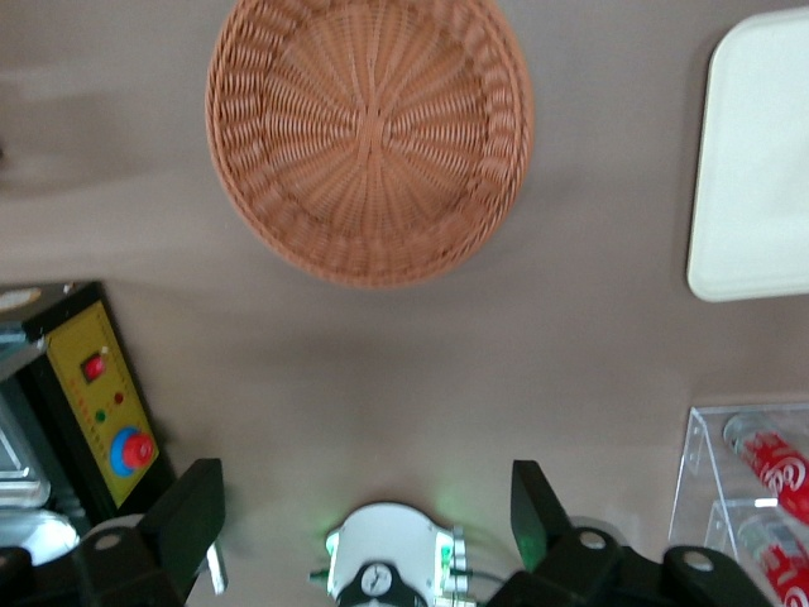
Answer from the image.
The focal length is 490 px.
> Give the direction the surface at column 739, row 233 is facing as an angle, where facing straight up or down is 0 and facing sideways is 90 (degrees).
0 degrees
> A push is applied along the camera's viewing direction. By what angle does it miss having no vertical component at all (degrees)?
65 degrees
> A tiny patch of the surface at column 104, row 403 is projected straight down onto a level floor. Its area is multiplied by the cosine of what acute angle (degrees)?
88 degrees
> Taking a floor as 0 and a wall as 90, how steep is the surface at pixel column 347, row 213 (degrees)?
3 degrees
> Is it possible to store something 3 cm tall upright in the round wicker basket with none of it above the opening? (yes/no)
Yes
